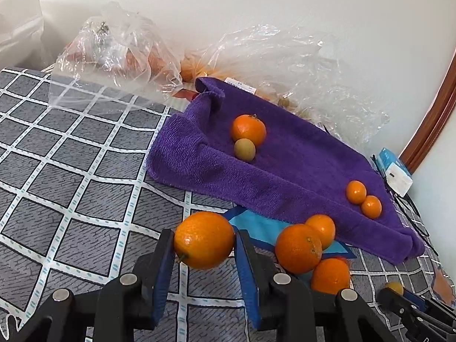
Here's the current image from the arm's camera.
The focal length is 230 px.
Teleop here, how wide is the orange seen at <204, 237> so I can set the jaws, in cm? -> About 3 centimetres.
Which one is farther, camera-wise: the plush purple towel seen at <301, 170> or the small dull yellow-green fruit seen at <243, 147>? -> The plush purple towel.
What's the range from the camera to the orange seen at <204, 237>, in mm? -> About 100 millimetres.
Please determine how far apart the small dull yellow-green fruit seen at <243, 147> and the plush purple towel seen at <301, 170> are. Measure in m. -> About 0.10 metres.
